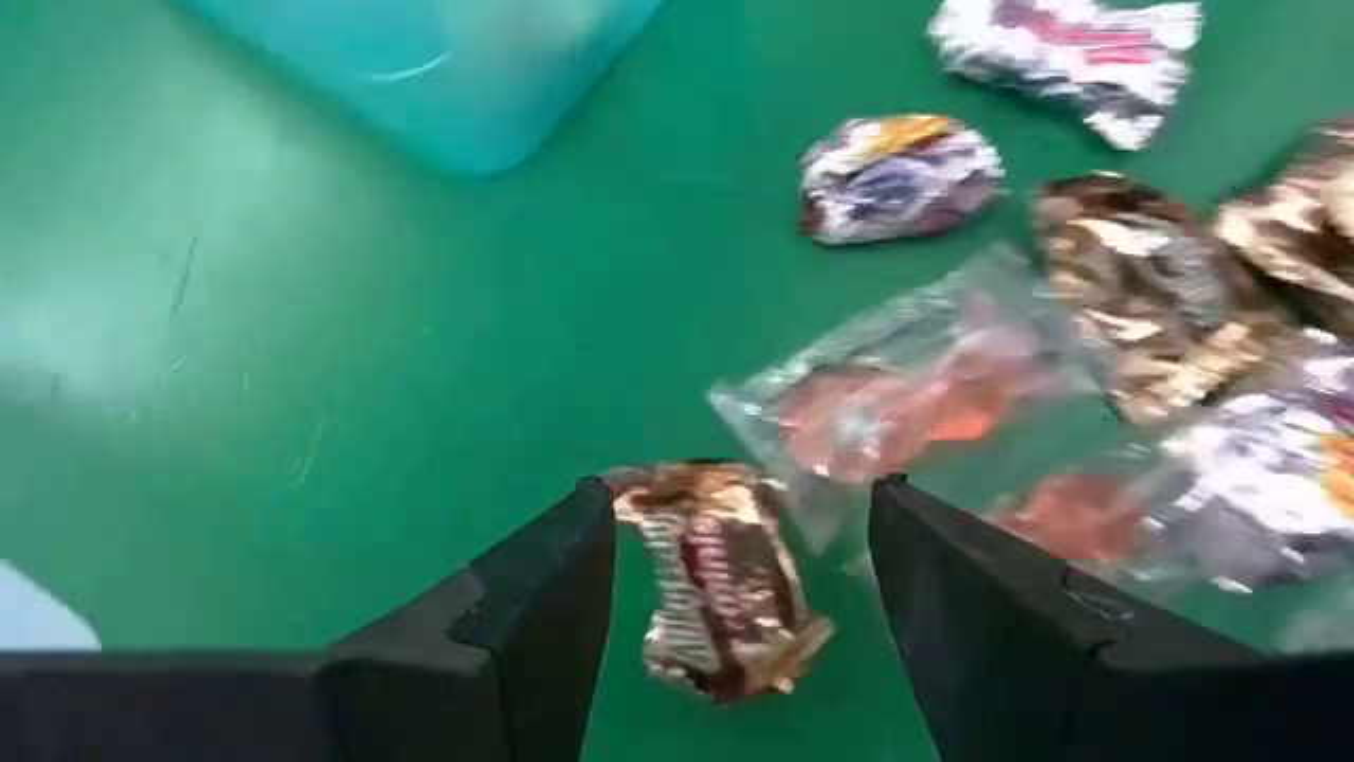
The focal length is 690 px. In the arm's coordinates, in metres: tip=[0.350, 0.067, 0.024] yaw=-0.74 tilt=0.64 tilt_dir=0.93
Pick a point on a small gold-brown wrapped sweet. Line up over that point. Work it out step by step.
Small gold-brown wrapped sweet: at (716, 576)
Going straight down, the gripper lands at: (746, 514)
Offset right in the image ≈ -0.005 m
Offset up in the image ≈ -0.010 m
Image right, in the arm's axes = (cos(yaw), sin(yaw)) = (cos(-0.74), sin(-0.74)) = (0.738, -0.674)
Image up, in the arm's axes = (-sin(yaw), cos(yaw)) = (0.674, 0.738)
Move = offset right × image right + offset up × image up = -0.005 × (0.738, -0.674) + (-0.010) × (0.674, 0.738) = (-0.010, -0.004) m
Goal = tip + move = (0.350, 0.067) + (-0.010, -0.004) = (0.340, 0.063) m
Distance to move = √((-0.010)² + (-0.004)²) = 0.011 m
Lined up before the move (within 0.02 m)? 0.011 < 0.02, so yes
